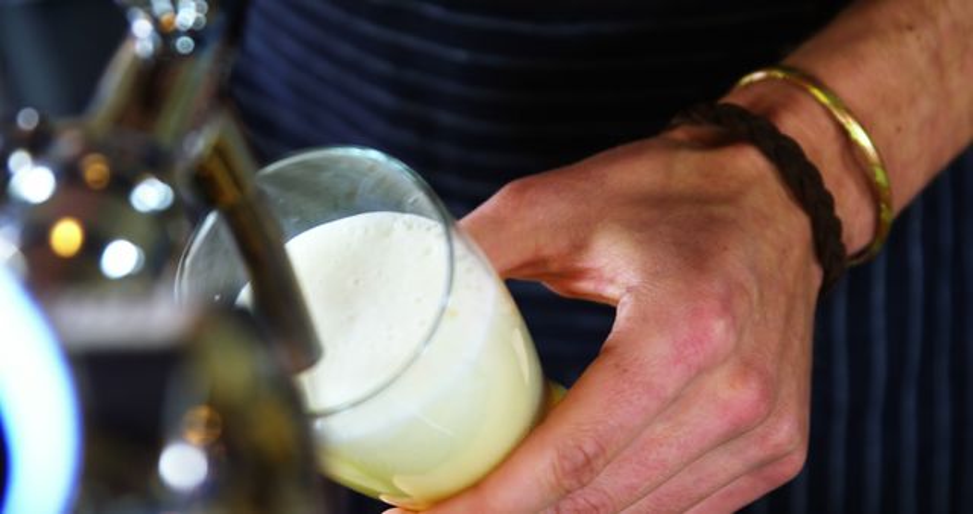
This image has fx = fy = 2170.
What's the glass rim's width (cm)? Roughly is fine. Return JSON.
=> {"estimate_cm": 8}
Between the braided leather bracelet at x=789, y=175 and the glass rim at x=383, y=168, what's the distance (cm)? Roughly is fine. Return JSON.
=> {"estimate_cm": 14}
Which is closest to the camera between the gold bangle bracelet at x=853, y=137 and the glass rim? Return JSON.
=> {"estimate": "glass rim"}
